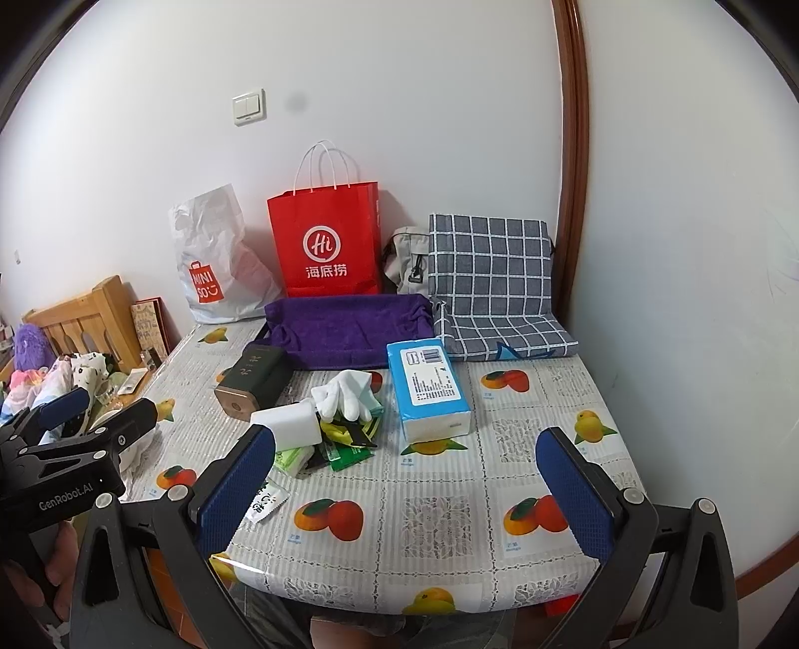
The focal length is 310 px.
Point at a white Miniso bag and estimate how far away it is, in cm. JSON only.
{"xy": [228, 285], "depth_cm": 59.0}
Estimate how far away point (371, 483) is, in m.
0.35
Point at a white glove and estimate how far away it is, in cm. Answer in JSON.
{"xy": [342, 393], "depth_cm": 39.3}
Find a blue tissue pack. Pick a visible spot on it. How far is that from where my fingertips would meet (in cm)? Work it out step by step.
Where the fingertips would meet: pixel (408, 424), depth ≈ 12.9 cm
Blue tissue pack: pixel (431, 402), depth ≈ 38.7 cm
Ahead = object depth - fingertip depth = 38.7 - 12.9 = 25.8 cm
Right of the fingertips ≈ 3.1 cm
Down from the fingertips ≈ 4.3 cm
Straight-line distance = √(ahead² + right² + down²) = √(25.8² + 3.1² + 4.3²) = 26.3 cm
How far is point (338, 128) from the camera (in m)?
0.59
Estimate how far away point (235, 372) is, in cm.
43.3
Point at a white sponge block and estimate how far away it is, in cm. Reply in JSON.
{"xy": [292, 424], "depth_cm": 33.3}
